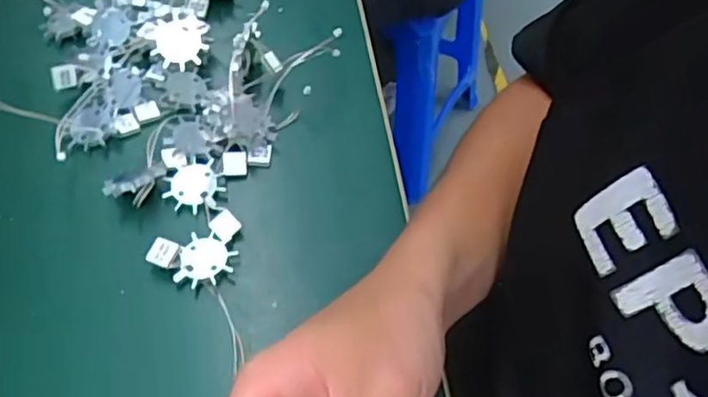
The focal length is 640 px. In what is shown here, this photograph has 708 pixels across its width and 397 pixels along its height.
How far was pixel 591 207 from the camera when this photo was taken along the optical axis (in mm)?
255

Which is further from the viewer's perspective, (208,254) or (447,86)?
(447,86)

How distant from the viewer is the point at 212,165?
430mm

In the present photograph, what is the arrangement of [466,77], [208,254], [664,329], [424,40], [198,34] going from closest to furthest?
[664,329], [208,254], [198,34], [424,40], [466,77]

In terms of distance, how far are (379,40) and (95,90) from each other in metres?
0.570

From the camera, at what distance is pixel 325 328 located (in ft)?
0.844

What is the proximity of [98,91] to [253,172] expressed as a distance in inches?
5.08

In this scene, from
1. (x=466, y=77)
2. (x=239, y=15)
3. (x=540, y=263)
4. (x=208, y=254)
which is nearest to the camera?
(x=540, y=263)

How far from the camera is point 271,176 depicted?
0.456 metres

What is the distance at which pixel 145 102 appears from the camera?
45.9 cm

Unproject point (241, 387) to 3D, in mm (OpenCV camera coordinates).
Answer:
(-42, 70, 235)

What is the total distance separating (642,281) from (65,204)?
34.5 centimetres

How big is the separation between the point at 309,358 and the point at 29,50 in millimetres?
377

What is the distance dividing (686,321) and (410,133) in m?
0.920

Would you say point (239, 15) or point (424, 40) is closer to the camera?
point (239, 15)

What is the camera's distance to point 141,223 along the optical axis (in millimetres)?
419

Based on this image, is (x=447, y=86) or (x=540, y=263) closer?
(x=540, y=263)

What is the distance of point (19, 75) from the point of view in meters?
0.455

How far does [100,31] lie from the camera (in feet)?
1.566

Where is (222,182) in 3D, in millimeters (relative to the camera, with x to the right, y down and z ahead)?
(-88, -11, 428)

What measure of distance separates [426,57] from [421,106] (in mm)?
96

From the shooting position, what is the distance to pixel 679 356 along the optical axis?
9.15 inches

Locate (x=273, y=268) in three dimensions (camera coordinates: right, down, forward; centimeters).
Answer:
(-5.0, 4.4, 40.0)
